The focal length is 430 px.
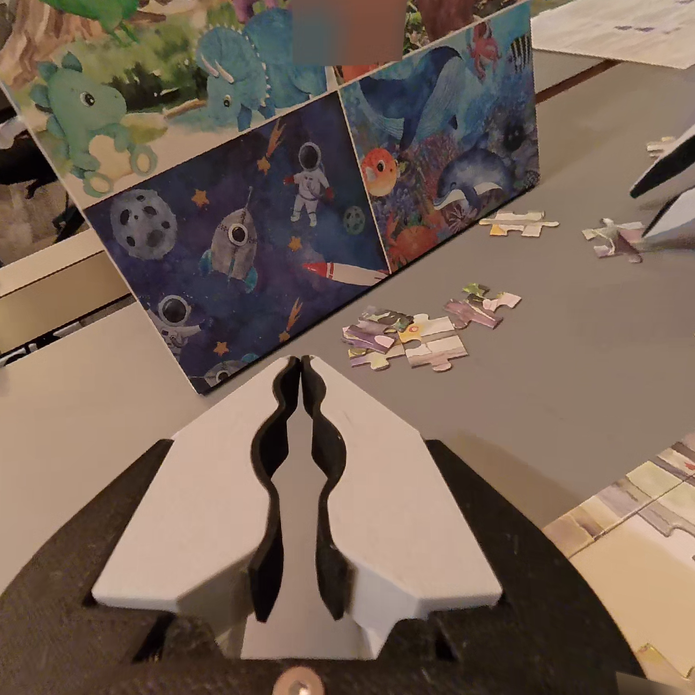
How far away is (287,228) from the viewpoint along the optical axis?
255 millimetres

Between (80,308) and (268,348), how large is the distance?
19.0 centimetres

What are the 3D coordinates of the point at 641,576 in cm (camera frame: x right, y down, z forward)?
(10.2, 8.2, 15.4)

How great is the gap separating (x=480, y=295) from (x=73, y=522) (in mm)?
253

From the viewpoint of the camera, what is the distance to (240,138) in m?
0.230

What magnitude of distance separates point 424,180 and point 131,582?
11.56 inches

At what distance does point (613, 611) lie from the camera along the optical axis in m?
0.147

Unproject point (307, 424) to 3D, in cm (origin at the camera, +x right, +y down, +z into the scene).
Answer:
(-2.3, 4.2, 22.3)

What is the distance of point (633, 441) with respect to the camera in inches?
7.65

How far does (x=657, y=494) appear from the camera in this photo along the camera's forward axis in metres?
0.176

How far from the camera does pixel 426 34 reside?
27.9 centimetres

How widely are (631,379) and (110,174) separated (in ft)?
0.857

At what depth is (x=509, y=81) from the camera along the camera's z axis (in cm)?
32.2

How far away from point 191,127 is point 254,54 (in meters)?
0.048

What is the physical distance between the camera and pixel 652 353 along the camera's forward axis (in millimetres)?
229

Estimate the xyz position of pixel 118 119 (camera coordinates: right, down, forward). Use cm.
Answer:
(-10.4, -10.0, 19.7)

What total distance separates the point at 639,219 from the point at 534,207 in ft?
0.212

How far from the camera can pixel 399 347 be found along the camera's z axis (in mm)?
255
